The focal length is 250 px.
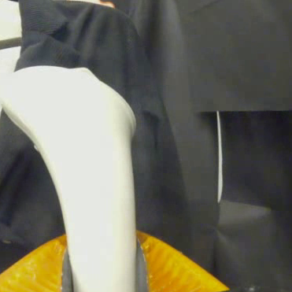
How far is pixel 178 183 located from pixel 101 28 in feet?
0.818

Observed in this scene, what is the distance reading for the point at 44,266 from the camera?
0.097 m

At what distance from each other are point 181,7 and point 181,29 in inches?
3.78

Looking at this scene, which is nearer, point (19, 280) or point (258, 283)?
point (19, 280)

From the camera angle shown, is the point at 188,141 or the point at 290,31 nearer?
the point at 290,31

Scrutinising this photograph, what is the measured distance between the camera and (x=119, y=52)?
269mm

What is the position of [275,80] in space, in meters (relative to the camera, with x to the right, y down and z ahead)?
(0.330, -0.180, 0.554)

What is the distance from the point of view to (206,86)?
0.786 meters

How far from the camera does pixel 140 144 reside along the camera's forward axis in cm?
27.8

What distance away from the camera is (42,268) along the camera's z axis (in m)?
0.095

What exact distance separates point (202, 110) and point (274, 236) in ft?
1.885

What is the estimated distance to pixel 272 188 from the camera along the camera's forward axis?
0.746m

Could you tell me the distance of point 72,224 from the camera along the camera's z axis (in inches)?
4.35

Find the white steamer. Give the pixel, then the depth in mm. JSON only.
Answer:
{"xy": [88, 175], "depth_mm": 117}

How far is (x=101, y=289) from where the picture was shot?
9.4cm

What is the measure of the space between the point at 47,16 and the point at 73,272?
269 millimetres

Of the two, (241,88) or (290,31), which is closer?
(290,31)

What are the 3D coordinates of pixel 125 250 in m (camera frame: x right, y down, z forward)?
(-0.008, 0.056, 0.108)
